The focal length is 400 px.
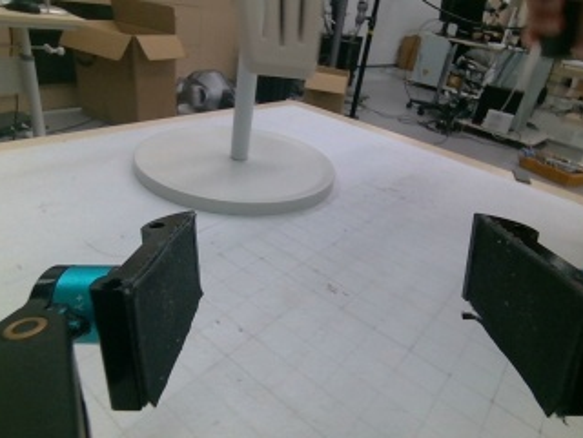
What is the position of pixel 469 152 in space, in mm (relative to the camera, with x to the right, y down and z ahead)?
(1277, -479, 2824)

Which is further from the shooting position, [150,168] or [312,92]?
[312,92]

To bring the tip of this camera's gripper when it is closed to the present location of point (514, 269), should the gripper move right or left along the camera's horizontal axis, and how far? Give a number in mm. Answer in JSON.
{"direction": "right", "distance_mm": 37}

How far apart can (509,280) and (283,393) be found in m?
0.140

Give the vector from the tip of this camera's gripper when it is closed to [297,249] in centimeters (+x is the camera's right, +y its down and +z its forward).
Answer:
(-0.6, 1.7, 19.5)

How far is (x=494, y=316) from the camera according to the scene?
0.091 m

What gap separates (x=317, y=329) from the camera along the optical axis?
0.235m

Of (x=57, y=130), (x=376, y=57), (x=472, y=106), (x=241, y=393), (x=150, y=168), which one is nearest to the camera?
(x=241, y=393)

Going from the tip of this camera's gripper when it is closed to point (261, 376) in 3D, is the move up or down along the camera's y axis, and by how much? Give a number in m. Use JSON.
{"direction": "down", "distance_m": 0.074}

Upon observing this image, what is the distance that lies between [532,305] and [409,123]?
132.59 inches

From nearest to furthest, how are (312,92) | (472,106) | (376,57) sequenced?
(312,92)
(472,106)
(376,57)

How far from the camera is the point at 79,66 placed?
7.136 ft

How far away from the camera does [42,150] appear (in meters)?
0.398

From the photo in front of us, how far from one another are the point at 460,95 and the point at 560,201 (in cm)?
329.4

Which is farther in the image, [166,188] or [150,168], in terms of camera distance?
[150,168]

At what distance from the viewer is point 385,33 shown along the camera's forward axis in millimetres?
4807

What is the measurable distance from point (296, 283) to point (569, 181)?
2890 mm

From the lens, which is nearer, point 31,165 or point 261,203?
point 261,203

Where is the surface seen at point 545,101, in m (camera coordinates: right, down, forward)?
(2.454, -1.136, 3.771)

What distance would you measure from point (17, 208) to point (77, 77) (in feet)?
7.558

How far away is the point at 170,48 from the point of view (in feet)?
6.658

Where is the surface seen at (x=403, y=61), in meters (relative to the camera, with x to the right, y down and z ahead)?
(1.403, -1.976, 4.913)

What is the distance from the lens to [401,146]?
58.4 centimetres

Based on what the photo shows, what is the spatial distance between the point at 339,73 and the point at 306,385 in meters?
2.716

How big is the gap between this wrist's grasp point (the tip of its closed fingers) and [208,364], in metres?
0.125

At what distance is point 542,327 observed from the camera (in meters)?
0.074

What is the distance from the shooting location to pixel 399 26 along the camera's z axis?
15.501 feet
